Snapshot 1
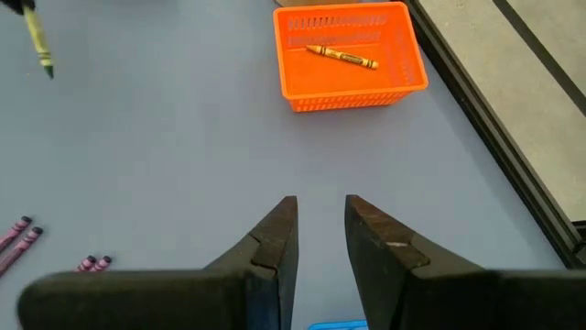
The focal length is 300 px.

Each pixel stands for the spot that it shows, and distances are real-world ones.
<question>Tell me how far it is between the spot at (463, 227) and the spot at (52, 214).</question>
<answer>roughly 43.7 cm</answer>
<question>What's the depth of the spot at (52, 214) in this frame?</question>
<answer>I'd estimate 30.6 cm.</answer>
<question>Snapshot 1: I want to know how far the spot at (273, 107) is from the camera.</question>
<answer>35.3 cm, roughly.</answer>
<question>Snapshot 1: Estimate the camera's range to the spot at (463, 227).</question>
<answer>The spot at (463, 227) sits about 32.2 cm away.</answer>
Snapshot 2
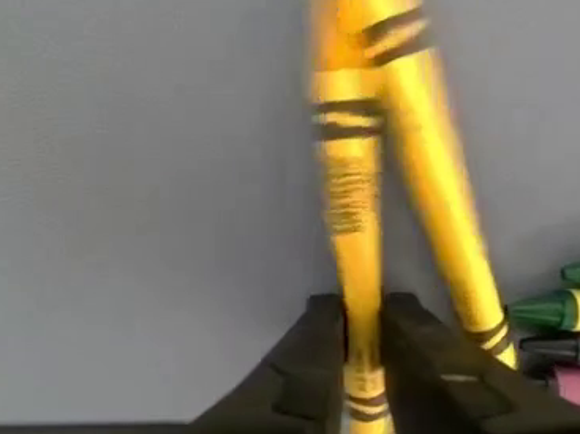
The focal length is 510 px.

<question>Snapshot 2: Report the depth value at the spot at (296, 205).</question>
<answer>Its depth is about 9.2 cm.</answer>
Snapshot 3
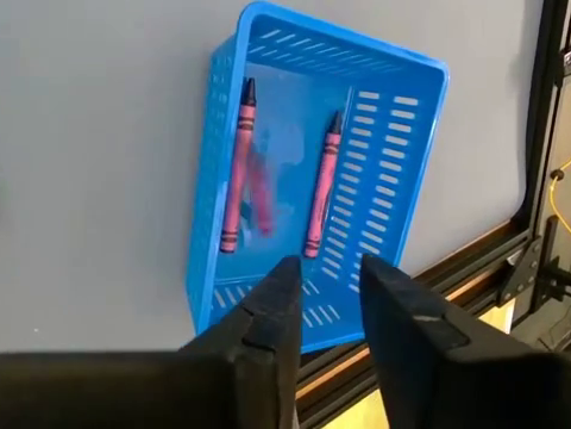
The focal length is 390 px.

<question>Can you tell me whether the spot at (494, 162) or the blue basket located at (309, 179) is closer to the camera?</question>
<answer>The blue basket located at (309, 179) is in front.</answer>
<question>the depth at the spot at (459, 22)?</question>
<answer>It's 25.2 cm away.</answer>
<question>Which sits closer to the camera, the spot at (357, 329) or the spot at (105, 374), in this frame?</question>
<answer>The spot at (105, 374), I think.</answer>
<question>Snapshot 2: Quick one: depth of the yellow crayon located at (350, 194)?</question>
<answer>8.3 cm.</answer>
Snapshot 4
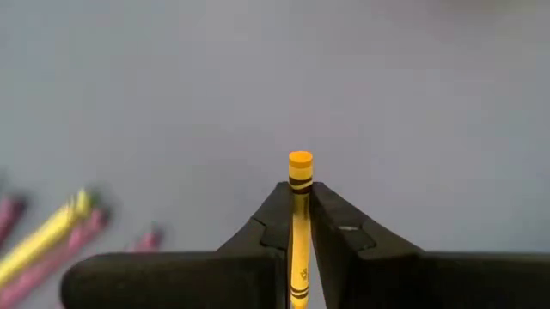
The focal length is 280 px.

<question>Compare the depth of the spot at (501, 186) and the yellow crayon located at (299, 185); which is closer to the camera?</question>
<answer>Should be the yellow crayon located at (299, 185).</answer>
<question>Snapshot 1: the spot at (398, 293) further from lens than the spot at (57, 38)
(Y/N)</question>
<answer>N</answer>
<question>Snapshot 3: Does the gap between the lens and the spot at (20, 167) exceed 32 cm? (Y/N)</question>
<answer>N</answer>
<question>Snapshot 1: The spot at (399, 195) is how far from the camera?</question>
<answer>It's 32.9 cm away.</answer>
